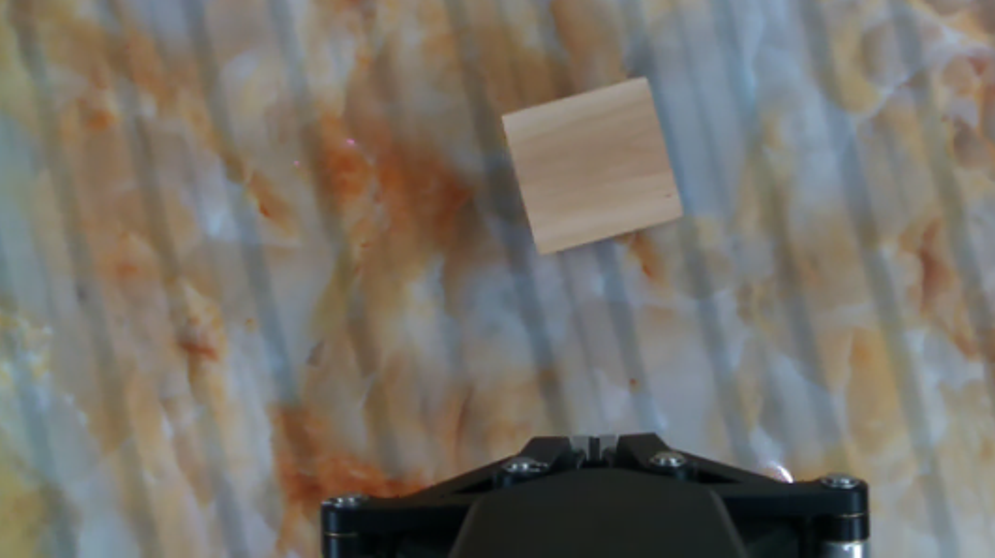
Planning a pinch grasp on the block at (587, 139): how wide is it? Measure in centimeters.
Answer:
The block at (587, 139): about 6.0 cm.
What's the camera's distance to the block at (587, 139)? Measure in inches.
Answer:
The block at (587, 139) sits about 13.2 in away.
